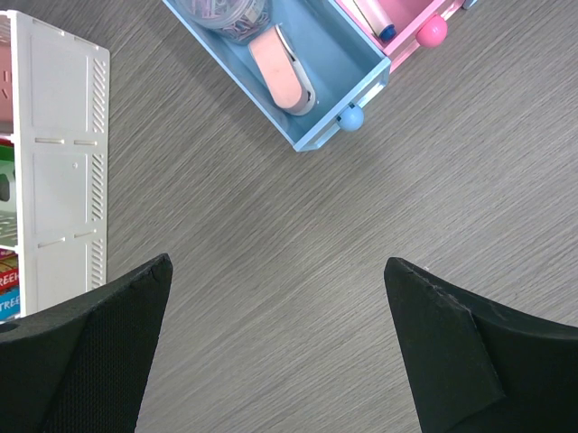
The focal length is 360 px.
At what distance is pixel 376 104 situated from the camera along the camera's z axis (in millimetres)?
276

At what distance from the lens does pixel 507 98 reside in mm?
257

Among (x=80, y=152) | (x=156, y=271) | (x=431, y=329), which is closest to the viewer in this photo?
(x=431, y=329)

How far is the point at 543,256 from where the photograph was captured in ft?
0.884

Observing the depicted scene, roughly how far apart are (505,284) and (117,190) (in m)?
0.347

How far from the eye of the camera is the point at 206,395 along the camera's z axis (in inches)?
13.84

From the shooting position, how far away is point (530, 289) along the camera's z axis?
275mm

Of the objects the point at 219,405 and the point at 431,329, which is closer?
the point at 431,329

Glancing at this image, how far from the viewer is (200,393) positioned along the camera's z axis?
0.352m

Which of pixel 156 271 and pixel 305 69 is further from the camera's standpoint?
pixel 305 69

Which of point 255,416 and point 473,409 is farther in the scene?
point 255,416

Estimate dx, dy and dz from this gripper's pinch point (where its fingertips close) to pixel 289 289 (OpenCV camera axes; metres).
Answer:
(0.003, 0.045, 0.166)

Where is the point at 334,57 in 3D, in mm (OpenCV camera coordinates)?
(35, -126, 275)

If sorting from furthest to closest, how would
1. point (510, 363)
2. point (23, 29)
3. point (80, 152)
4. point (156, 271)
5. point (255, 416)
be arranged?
point (255, 416)
point (80, 152)
point (23, 29)
point (156, 271)
point (510, 363)

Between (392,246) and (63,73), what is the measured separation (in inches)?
11.48

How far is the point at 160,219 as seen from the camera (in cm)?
33.0

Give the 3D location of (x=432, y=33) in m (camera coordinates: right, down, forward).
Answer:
(0.089, -0.116, 0.220)

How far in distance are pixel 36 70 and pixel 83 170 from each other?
84 millimetres

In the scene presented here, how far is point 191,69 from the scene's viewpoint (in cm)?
30.1

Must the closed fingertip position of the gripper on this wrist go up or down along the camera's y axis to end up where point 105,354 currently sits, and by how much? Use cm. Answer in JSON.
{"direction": "down", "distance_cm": 1.7}

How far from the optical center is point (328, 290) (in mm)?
309

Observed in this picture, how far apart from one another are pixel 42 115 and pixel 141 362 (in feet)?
0.752

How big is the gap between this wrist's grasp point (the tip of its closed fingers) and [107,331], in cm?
7.3

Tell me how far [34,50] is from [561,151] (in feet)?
1.249

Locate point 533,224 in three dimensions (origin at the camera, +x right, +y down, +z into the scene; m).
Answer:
(0.185, 0.004, 0.267)

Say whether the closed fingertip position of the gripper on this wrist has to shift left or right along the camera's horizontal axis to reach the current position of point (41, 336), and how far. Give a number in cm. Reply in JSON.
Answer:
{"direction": "left", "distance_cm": 4.5}

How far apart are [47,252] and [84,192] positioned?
0.059 meters
